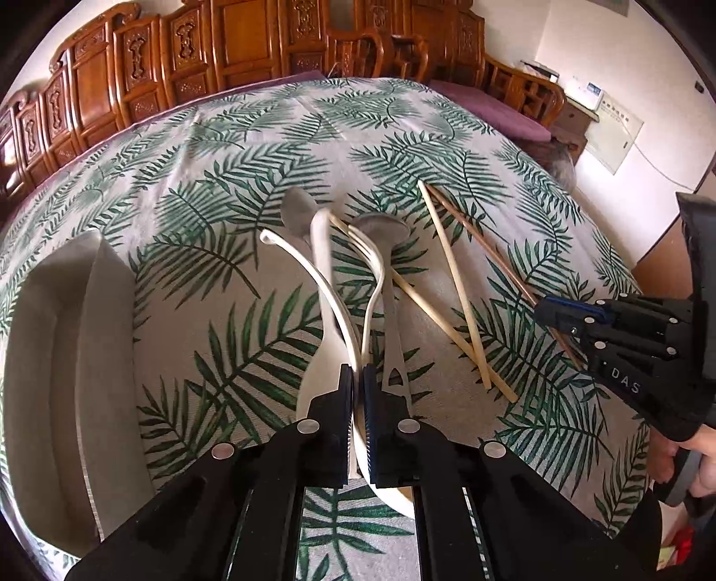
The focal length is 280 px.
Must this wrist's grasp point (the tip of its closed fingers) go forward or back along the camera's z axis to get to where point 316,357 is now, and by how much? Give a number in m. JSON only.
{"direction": "forward", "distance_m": 0.020}

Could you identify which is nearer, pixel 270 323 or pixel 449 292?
pixel 270 323

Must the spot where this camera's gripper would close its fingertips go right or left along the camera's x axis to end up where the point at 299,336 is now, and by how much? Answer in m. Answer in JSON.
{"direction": "left", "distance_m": 0.033}

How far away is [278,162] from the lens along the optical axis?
0.249 metres

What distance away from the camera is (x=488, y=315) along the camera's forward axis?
17.4 cm

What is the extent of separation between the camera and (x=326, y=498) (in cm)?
11.2

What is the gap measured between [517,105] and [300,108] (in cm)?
114.9

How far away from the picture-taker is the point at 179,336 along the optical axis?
0.487ft

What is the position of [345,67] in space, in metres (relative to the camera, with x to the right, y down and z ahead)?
(-0.042, -0.800, 0.673)

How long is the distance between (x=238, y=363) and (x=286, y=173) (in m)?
0.186

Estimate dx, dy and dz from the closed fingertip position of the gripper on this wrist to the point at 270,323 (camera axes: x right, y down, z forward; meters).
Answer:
(-0.052, -0.023, 0.029)

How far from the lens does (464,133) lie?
13.32 inches

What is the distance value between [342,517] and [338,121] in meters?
0.413

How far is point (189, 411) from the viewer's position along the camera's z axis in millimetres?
126

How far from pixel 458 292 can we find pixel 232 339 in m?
0.150

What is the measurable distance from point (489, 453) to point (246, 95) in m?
0.606

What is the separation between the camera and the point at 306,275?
0.586 ft

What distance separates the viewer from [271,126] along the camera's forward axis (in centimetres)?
29.9

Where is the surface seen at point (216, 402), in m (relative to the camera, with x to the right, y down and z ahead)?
(-0.078, 0.055, 0.132)

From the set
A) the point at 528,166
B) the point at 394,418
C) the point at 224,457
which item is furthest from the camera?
the point at 528,166

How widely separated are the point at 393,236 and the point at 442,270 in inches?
1.77

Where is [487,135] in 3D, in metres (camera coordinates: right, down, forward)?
(0.213, -0.276, 0.351)

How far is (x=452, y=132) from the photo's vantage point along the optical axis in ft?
1.089

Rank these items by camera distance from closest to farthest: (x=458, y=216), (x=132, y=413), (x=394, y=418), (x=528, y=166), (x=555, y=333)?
1. (x=394, y=418)
2. (x=132, y=413)
3. (x=555, y=333)
4. (x=458, y=216)
5. (x=528, y=166)

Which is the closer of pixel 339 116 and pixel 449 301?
pixel 449 301

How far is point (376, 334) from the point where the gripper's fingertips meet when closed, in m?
0.036

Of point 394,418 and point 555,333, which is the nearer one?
point 394,418
